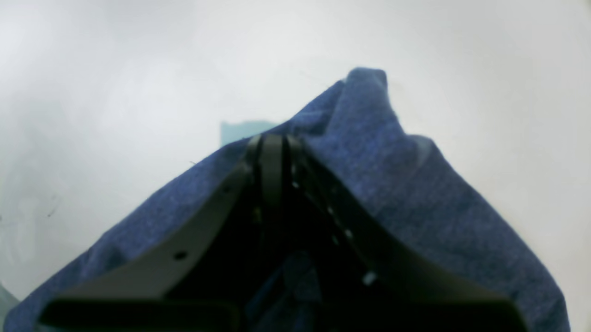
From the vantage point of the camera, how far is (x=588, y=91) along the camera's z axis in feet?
0.31
